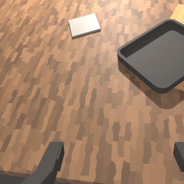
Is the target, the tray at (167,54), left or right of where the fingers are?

right

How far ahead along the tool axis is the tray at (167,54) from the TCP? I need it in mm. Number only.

314

